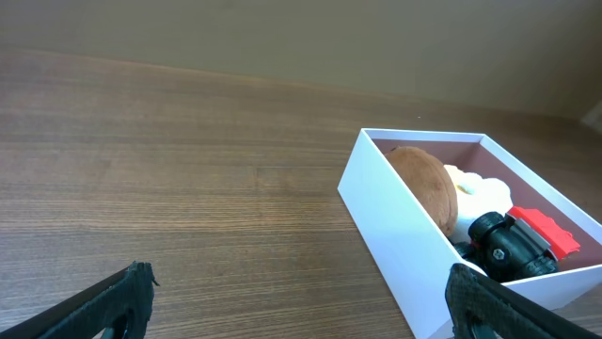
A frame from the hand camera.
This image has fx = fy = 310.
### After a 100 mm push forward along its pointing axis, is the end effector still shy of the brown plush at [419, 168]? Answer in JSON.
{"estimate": true}

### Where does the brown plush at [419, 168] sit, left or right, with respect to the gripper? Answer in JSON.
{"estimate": "right"}

